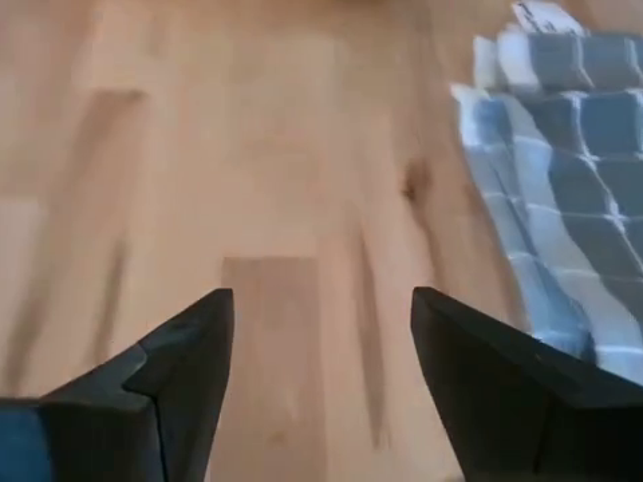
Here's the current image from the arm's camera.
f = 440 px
Where along the depth axis is the point at (231, 301), counting from the camera? Answer in a sentence.
=> Along the camera's viewing axis, the point at (231, 301) is 98 mm out.
What's the front-to-back distance from the point at (304, 399) to the point at (249, 72), relative to the camera? Answer in a sentence.
=> How much farther the point at (249, 72) is than the point at (304, 399) from the camera: 80 mm.
Checking: how far is the point at (608, 380) from my camera right now? Answer in a sentence.
=> The estimated depth of the point at (608, 380) from the camera is 67 mm.
Range to the point at (490, 256)? Answer in a sentence.
=> The range from the camera to the point at (490, 256) is 208 mm.
